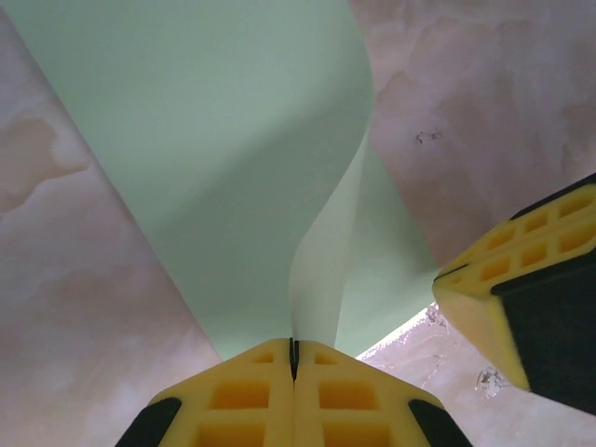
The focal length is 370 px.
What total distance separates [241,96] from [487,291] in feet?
0.367

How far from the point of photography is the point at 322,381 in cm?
7.0

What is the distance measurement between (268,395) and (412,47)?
15.3 centimetres

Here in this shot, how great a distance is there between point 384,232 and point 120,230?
0.346 feet

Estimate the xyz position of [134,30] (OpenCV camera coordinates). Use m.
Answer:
(-0.060, -0.075, 0.139)

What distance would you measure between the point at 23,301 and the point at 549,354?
17.0 centimetres

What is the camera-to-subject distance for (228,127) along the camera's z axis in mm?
145

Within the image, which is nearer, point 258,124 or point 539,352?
point 539,352

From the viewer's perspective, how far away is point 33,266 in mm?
132

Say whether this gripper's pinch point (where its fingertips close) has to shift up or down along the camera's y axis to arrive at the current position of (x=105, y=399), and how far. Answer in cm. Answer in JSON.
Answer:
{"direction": "down", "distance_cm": 3.1}

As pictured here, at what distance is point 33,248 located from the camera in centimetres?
13.2

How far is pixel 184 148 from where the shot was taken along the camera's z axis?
0.142 meters

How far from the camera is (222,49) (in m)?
0.145

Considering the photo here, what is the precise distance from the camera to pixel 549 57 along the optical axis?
0.562 ft

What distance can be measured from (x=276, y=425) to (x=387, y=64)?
149 mm

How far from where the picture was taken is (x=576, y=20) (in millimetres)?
174

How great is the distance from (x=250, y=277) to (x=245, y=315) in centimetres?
1.5

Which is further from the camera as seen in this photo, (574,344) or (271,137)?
(271,137)

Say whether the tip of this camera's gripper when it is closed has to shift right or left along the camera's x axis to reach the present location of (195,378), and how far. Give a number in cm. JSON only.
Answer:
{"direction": "left", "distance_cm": 2.0}

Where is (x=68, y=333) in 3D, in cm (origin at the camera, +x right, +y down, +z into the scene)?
(-8.3, 4.0, 13.4)

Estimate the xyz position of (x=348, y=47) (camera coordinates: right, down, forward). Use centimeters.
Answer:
(2.4, -7.6, 15.4)

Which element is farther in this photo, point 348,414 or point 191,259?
point 191,259

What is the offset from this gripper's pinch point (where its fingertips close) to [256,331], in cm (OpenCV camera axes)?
(-1.5, 0.8, 5.3)

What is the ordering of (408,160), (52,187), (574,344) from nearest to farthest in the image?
1. (574,344)
2. (52,187)
3. (408,160)

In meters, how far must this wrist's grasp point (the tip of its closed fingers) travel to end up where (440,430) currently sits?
0.045

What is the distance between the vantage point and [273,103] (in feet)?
0.486

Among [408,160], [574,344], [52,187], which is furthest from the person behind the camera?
[408,160]
